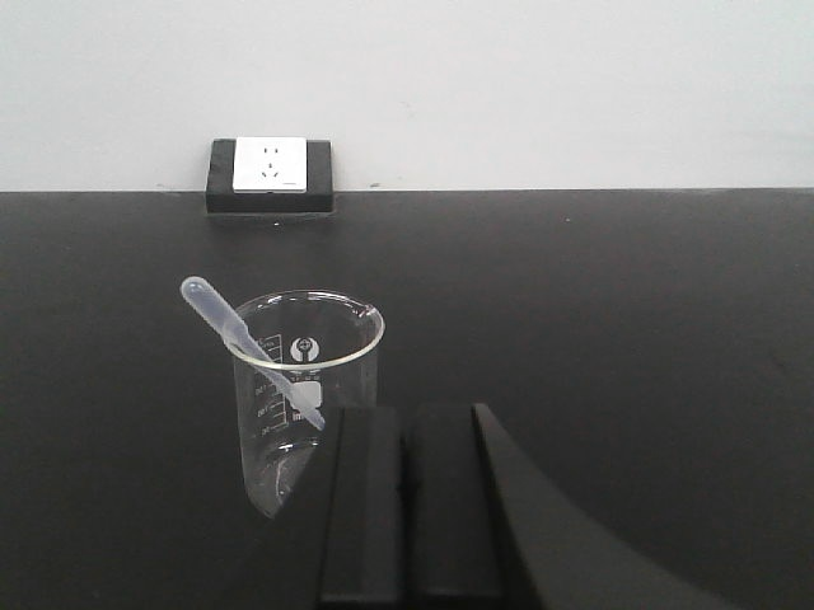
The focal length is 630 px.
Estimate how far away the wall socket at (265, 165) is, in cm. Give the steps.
Actual size ≈ 8.5 cm
Edges: (234, 165), (305, 165)
Size in pixels = 305 - 234 = 71 px
Depth = focal length · actual size / size in pixels = 630 · 8.5 / 71 = 75.4 cm
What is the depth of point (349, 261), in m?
0.625
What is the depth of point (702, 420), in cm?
40.4
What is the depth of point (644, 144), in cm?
86.4
